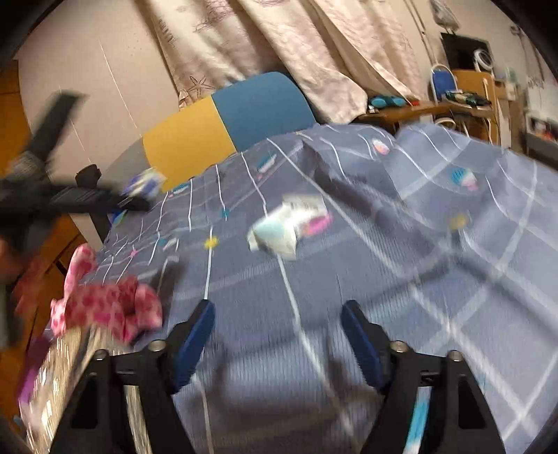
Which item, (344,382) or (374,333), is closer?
(374,333)

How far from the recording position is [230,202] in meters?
0.543

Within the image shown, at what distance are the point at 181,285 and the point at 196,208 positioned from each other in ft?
1.170

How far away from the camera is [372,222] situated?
9.64 inches

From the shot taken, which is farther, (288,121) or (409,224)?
(288,121)

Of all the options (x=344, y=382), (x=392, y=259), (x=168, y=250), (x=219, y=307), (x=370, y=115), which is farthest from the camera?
(x=370, y=115)

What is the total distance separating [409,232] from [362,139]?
0.349m

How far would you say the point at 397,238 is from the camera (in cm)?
20.7

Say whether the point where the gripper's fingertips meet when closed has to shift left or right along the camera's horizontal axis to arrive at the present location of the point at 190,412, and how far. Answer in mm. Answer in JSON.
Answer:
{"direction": "left", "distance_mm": 76}

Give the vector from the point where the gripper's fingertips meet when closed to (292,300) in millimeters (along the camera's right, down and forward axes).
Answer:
(14, 19, 76)

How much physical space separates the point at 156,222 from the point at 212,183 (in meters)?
0.223

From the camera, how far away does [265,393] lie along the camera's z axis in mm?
136

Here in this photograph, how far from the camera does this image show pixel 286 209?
0.316 metres

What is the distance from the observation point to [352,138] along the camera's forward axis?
44.9cm

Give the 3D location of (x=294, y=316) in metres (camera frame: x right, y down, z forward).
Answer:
(0.016, 0.066, 0.188)

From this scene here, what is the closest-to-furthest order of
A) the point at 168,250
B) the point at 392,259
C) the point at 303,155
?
the point at 392,259, the point at 168,250, the point at 303,155

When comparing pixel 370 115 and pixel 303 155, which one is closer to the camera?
pixel 303 155

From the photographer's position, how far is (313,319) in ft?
0.584

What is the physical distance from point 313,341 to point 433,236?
0.514ft

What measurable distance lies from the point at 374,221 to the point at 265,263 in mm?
144

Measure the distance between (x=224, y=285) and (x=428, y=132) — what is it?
470 millimetres

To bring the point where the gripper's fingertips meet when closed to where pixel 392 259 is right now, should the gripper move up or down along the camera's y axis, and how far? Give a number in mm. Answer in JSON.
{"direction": "up", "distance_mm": 21}

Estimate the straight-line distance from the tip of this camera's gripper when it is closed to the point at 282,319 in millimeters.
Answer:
70

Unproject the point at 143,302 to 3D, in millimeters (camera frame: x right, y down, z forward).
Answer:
(-168, 73, 226)

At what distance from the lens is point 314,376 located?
0.135m

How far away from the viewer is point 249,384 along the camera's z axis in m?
0.146

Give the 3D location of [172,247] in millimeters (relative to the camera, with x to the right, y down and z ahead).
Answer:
(-220, 7, 417)
